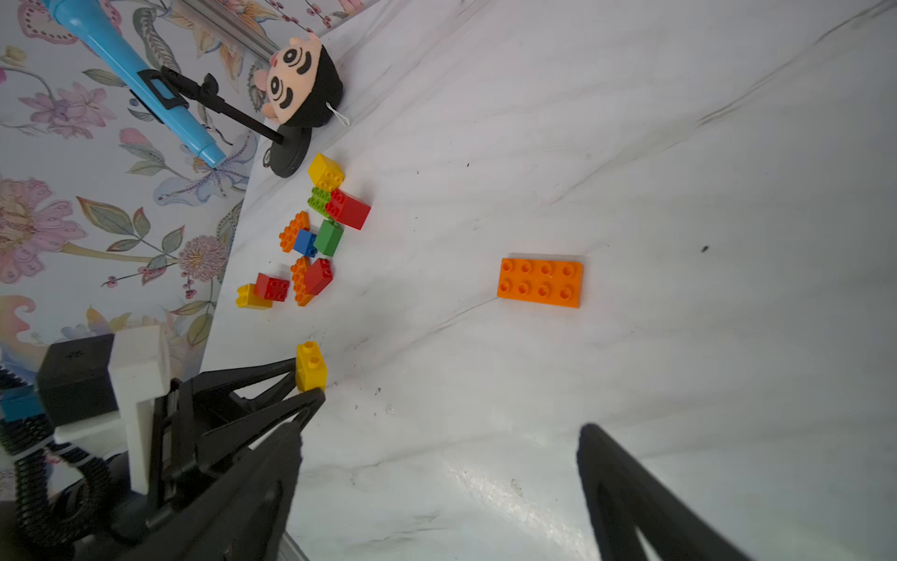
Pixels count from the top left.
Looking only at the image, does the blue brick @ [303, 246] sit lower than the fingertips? no
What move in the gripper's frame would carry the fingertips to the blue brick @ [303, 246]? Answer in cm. left: 19.5 cm, down: 8.6 cm, forward: 35.0 cm
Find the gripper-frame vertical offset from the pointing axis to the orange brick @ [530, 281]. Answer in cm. down: 3.2 cm
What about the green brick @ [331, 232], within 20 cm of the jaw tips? no
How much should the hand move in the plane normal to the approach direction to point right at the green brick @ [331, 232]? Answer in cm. left: 14.4 cm, down: 5.8 cm
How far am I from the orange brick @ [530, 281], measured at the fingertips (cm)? 17.7 cm
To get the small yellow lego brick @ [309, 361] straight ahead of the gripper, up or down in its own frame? down
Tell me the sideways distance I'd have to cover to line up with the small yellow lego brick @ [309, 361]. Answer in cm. left: 9.8 cm
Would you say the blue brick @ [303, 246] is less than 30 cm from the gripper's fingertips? no
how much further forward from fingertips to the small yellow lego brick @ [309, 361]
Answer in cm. 11.9 cm
